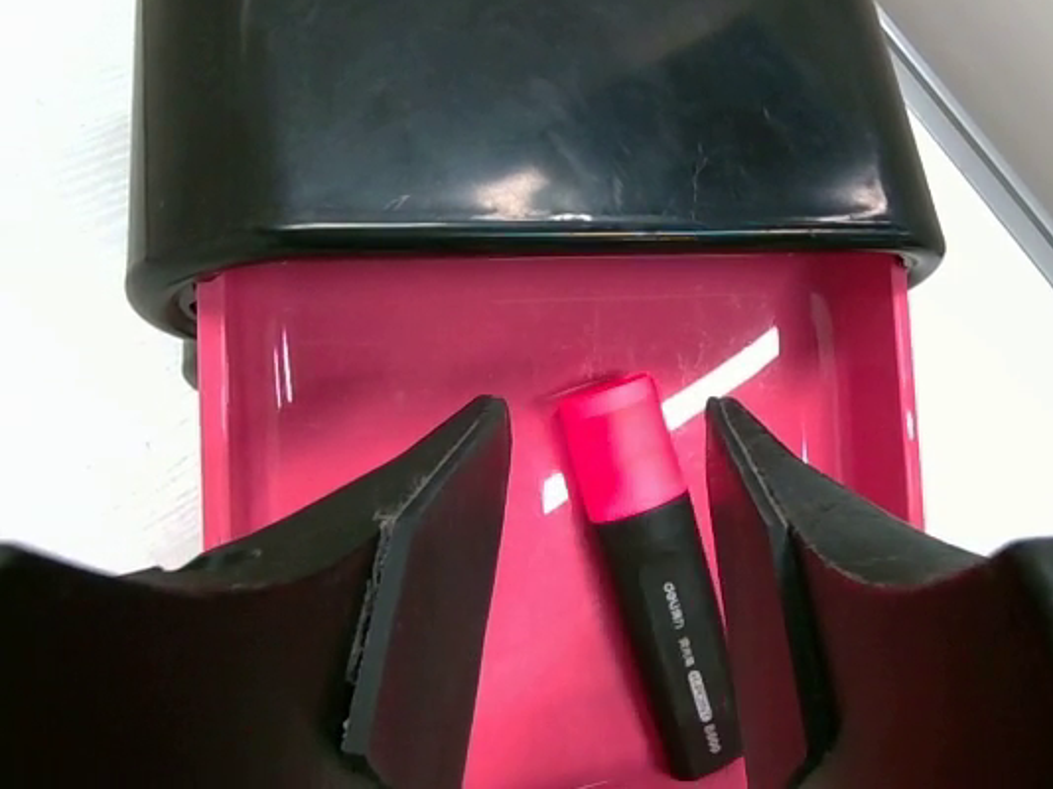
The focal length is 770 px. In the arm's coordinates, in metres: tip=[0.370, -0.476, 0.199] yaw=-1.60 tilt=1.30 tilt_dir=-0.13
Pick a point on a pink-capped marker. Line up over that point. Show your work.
Pink-capped marker: at (671, 642)
Going straight down, the gripper lands at: (538, 472)
Gap right in the picture ≈ 0.038 m
Gap up in the picture ≈ -0.041 m
Picture right, in the arm's axes = (cos(yaw), sin(yaw)) = (cos(-1.60), sin(-1.60)) = (-0.029, -1.000)
Picture up, in the arm's axes = (-sin(yaw), cos(yaw)) = (1.000, -0.029)
Move = gap right · picture right + gap up · picture up = 0.038 · (-0.029, -1.000) + (-0.041) · (1.000, -0.029) = (-0.042, -0.037) m
New position = tip + move = (0.370, -0.476) + (-0.042, -0.037) = (0.328, -0.513) m
Distance to move = √((-0.042)² + (-0.037)²) = 0.056 m
Lined up already (within 0.02 m)? 0.056 ≥ 0.02, so no
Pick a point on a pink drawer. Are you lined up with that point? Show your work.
Pink drawer: at (336, 405)
Going straight down, the gripper lands at: (538, 472)
Gap right in the picture ≈ -0.051 m
Gap up in the picture ≈ 0.012 m
Picture right, in the arm's axes = (cos(yaw), sin(yaw)) = (cos(-1.60), sin(-1.60)) = (-0.029, -1.000)
Picture up, in the arm's axes = (-sin(yaw), cos(yaw)) = (1.000, -0.029)
Move = gap right · picture right + gap up · picture up = -0.051 · (-0.029, -1.000) + 0.012 · (1.000, -0.029) = (0.013, 0.051) m
New position = tip + move = (0.370, -0.476) + (0.013, 0.051) = (0.383, -0.425) m
Distance to move = √(0.013² + 0.051²) = 0.053 m
Lined up (within 0.02 m)? 0.053 ≥ 0.02, so no
